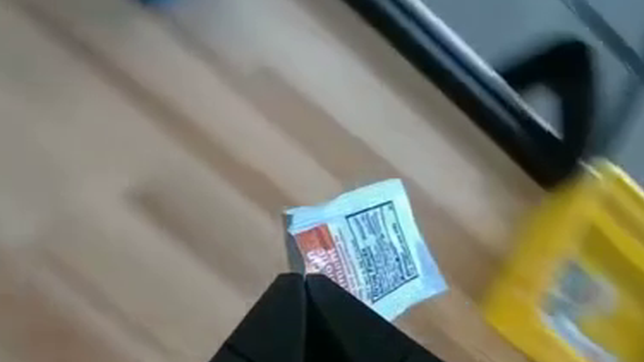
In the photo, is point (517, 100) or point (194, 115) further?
point (517, 100)

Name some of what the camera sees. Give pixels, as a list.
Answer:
- small white printed paper packet (371,247)

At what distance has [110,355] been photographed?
9.91 inches

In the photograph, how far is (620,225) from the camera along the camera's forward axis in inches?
14.35

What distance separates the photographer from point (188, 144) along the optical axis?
0.959ft

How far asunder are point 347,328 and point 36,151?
22.9 centimetres

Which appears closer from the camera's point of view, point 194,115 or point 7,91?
point 7,91

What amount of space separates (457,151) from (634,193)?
10.1 centimetres

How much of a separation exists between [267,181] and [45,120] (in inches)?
4.69

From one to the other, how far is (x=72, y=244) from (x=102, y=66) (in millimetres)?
94

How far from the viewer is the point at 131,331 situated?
0.848 feet

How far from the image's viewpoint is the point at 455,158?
372 mm

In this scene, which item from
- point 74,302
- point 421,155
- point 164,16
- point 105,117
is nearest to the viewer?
point 74,302

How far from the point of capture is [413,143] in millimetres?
360

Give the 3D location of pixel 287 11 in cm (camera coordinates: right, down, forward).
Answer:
(-2.2, -10.2, 33.9)

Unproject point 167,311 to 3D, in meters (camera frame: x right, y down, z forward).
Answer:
(-0.077, 0.065, 0.268)

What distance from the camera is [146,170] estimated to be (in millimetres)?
279

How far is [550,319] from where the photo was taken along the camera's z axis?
0.37 meters
